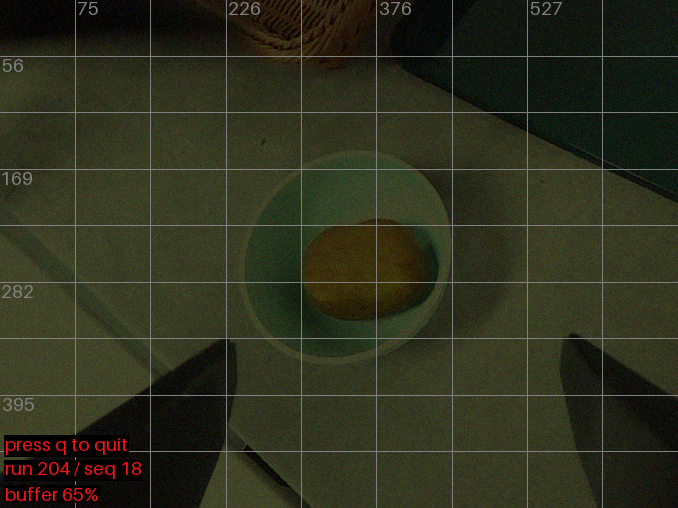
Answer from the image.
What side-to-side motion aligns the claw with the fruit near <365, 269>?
0.02m to the left
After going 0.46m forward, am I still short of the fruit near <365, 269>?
No
